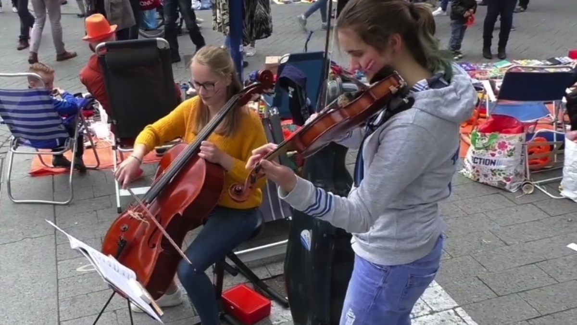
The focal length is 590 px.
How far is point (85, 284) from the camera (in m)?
3.102
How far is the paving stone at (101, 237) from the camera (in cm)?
361.9
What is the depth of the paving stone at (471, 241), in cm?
340.4
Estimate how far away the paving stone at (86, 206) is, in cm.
394.1
